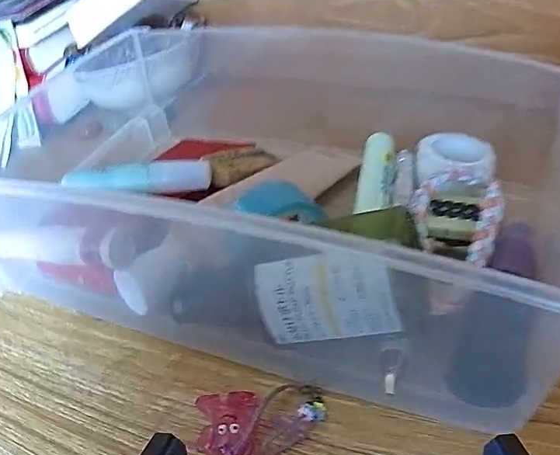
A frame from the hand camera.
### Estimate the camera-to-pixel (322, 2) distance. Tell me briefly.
Around 33.2 cm.

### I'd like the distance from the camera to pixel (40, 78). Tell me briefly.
Looks like 32.8 cm.

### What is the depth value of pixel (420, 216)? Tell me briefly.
Maybe 19.5 cm.

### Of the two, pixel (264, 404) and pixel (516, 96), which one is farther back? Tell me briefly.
The more distant is pixel (516, 96).

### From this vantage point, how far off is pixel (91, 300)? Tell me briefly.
Somewhere near 19.1 cm.

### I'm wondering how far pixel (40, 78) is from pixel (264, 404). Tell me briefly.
Just about 30.7 cm.

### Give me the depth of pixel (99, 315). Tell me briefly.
Its depth is about 19.8 cm.

